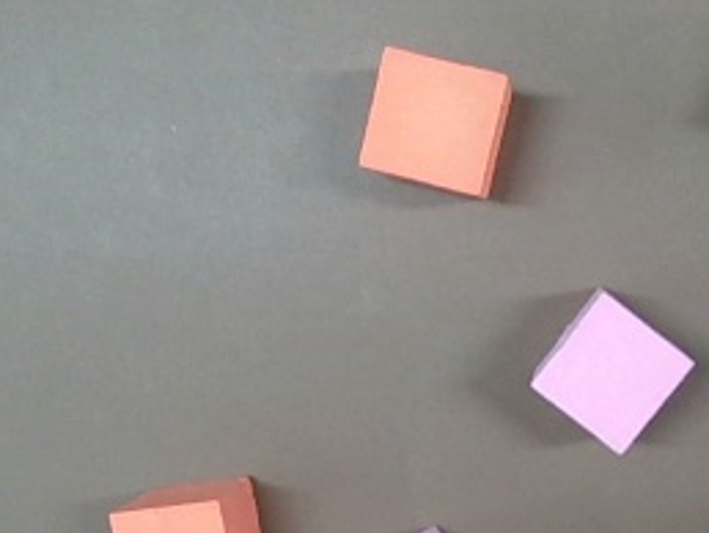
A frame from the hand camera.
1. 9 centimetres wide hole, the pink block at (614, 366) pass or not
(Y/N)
Y
